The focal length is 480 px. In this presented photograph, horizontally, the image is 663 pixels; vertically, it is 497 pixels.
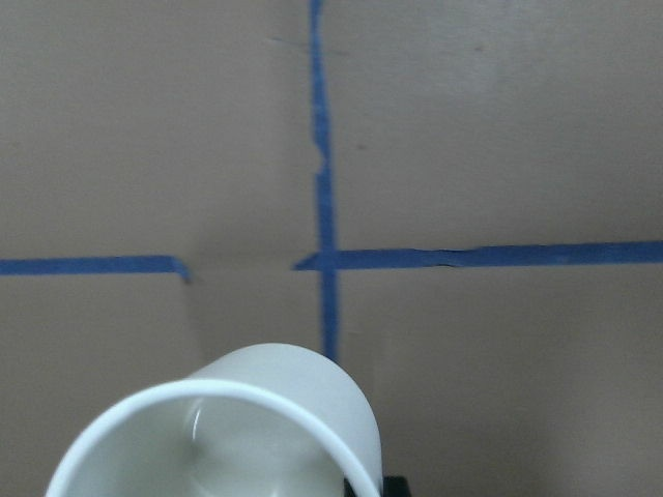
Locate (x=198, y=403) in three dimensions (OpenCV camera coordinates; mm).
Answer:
(-55, 65, 198)

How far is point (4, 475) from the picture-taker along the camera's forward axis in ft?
0.94

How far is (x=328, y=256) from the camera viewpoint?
0.25 metres

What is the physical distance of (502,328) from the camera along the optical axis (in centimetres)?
23.2

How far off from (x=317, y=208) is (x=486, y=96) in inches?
3.94

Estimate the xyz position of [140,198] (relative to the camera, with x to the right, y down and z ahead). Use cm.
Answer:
(-10.9, -2.8, 27.1)

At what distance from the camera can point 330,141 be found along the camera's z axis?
0.25 meters

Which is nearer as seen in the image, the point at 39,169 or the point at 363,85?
the point at 363,85

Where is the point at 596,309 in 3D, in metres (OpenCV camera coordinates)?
(0.123, 0.029, 0.224)

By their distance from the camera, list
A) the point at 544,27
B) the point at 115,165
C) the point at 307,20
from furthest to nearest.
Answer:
the point at 115,165, the point at 307,20, the point at 544,27

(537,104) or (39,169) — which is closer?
(537,104)

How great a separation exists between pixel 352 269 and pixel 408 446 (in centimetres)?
9.3

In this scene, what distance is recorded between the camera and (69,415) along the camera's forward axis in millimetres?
279

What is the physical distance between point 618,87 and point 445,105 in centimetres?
7.9

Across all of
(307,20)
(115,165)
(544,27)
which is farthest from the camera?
(115,165)

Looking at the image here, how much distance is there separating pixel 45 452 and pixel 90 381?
0.05 metres

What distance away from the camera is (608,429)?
0.22 meters

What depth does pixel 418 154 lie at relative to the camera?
24.0 cm

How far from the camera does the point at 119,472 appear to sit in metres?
0.15

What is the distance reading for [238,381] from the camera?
15.6 centimetres

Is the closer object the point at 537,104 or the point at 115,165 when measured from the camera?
the point at 537,104

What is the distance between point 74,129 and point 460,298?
0.780 ft

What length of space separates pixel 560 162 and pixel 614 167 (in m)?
0.02
